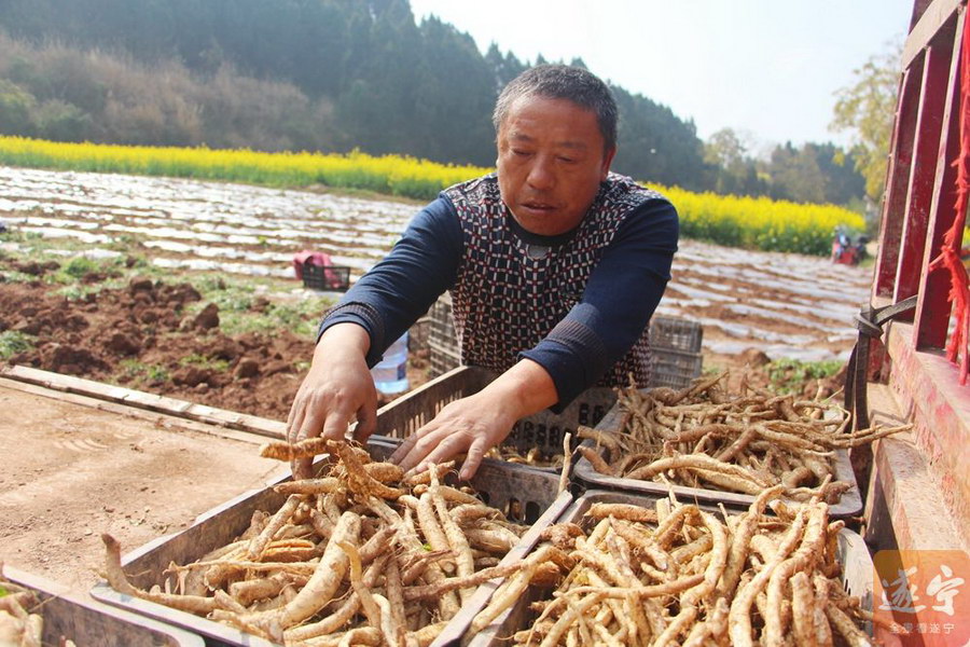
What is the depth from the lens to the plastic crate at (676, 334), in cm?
477.7
